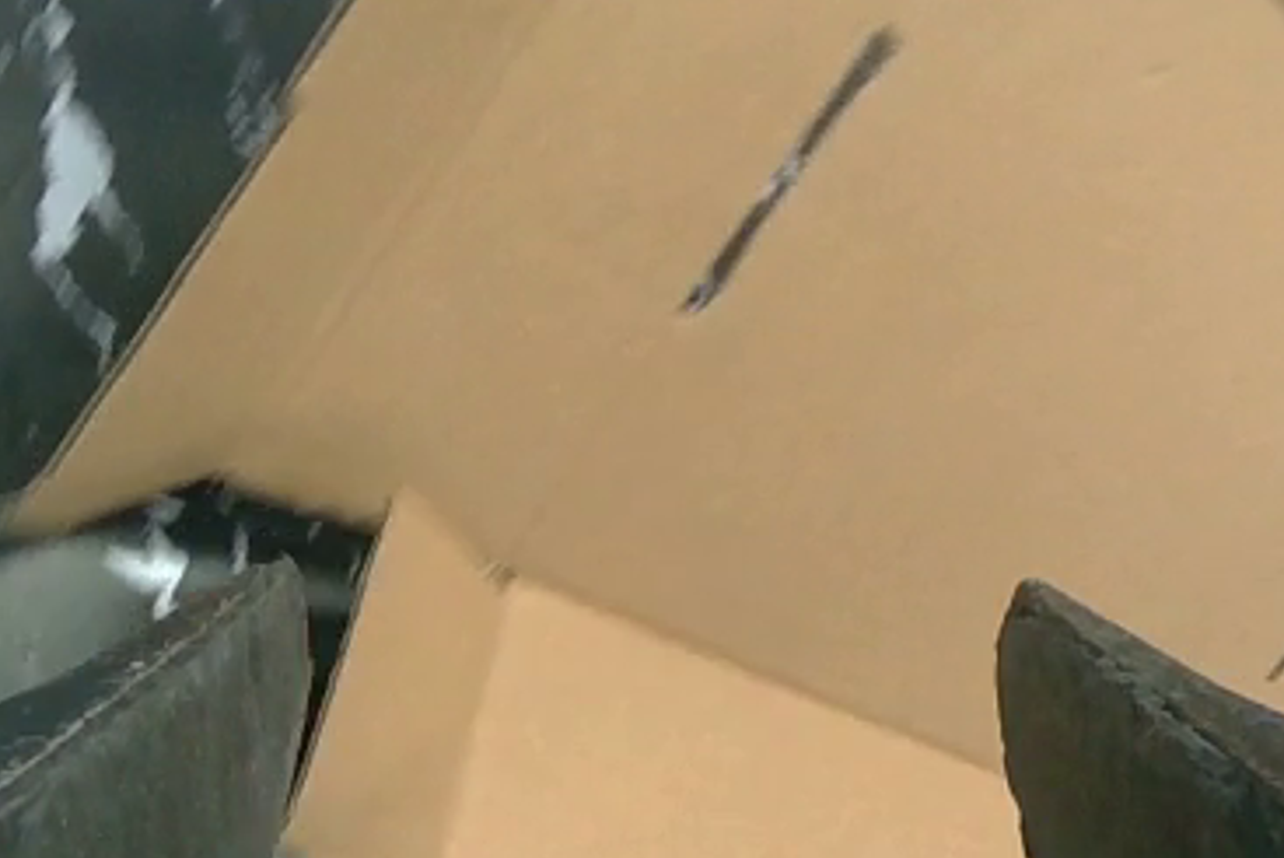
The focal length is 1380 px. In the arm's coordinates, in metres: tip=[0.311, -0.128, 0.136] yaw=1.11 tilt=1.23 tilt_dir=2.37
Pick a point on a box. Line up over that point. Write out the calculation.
Box: at (862, 180)
Going straight down, the gripper lands at: (188, 664)
Offset right in the picture: about 0.088 m
Offset up in the picture: about 0.091 m
Picture right, in the arm's axes = (cos(yaw), sin(yaw)) = (cos(1.11), sin(1.11)) = (0.445, 0.896)
Picture up, in the arm's axes = (-sin(yaw), cos(yaw)) = (-0.896, 0.445)
Move = offset right * picture right + offset up * picture up = 0.088 * (0.445, 0.896) + 0.091 * (-0.896, 0.445) = (-0.042, 0.119) m
Goal = tip + move = (0.311, -0.128) + (-0.042, 0.119) = (0.269, -0.009) m
Length of the move = sqrt((-0.042)^2 + 0.119^2) = 0.126 m
Lined up before moving (within 0.02 m)? 0.126 >= 0.02, so no
